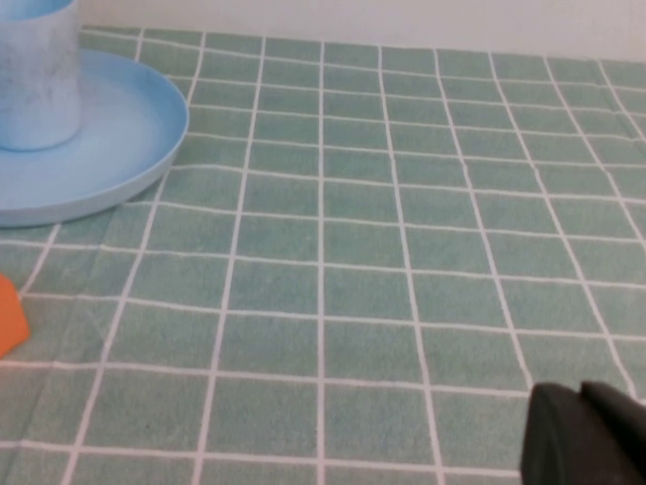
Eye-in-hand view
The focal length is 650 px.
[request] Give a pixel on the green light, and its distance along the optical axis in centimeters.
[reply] No green light in view, so I can't say.
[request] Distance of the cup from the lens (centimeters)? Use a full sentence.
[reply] The cup is at a depth of 36.2 centimetres.
